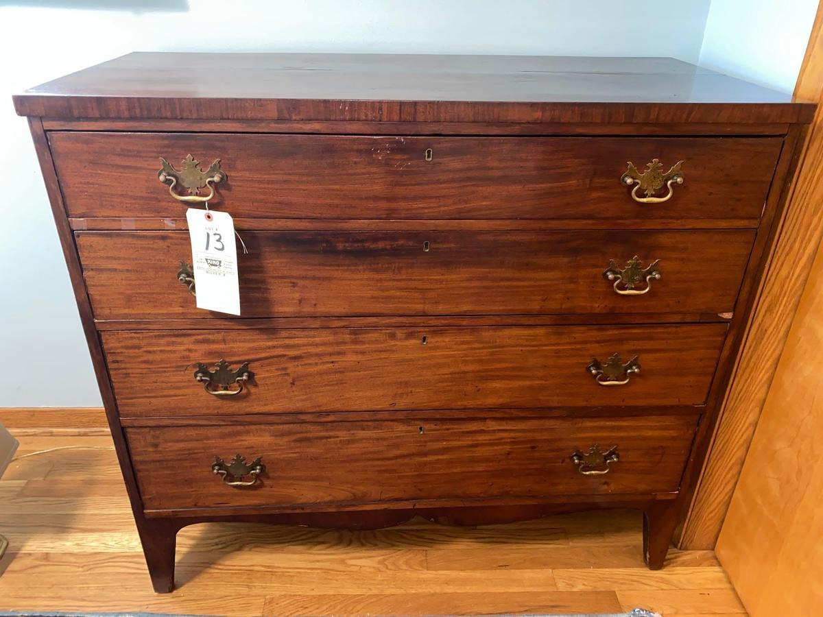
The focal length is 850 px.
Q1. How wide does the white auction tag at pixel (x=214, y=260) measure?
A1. around 6.2 cm

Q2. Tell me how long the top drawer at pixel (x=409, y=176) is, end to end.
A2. around 96.4 cm

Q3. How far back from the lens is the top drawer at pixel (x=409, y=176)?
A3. around 114.9 cm

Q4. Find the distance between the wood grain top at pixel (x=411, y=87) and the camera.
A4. around 119.0 cm

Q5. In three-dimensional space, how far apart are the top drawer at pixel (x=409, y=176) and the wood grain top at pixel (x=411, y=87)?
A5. around 13.7 cm

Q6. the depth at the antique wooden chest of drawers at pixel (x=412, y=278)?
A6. around 121.8 cm

